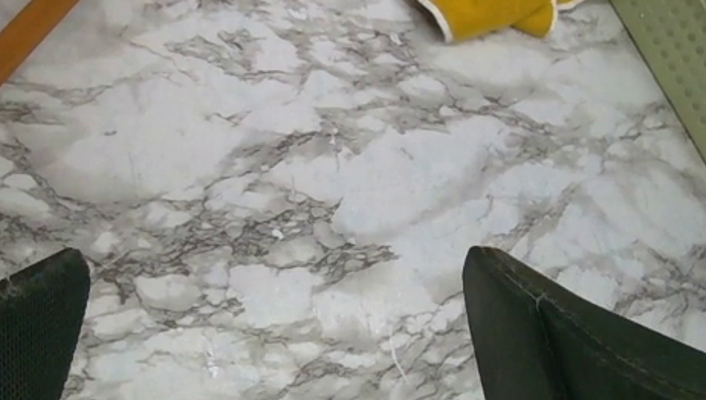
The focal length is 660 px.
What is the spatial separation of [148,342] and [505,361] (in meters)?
0.305

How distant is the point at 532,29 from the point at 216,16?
0.298 m

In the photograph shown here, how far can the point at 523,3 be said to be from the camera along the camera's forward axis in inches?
23.10

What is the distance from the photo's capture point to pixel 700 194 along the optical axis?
654 millimetres

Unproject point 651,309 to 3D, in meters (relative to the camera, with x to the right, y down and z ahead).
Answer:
(0.250, 0.092, 0.577)

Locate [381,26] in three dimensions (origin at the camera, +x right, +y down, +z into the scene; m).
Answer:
(0.022, -0.143, 0.544)

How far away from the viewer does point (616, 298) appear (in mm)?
563

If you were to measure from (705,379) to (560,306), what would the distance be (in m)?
0.031

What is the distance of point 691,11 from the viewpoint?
62.5 centimetres

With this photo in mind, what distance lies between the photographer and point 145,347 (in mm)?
384

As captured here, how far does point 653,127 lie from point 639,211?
9.9cm

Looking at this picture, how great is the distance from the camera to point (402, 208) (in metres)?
0.496

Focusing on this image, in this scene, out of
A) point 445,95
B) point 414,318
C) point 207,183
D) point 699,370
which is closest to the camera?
point 699,370

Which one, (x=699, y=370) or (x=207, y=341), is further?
(x=207, y=341)

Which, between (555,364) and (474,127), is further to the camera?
(474,127)

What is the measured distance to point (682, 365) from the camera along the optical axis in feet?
0.278

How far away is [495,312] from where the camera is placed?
0.428ft

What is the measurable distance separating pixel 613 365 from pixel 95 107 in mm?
394

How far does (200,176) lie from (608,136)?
389 mm

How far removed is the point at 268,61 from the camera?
1.589 ft

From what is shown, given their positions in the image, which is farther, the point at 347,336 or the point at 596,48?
the point at 596,48

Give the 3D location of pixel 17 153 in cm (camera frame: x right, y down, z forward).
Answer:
(-20.3, -2.8, 38.5)

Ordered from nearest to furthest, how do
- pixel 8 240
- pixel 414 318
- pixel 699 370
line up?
pixel 699 370 < pixel 8 240 < pixel 414 318
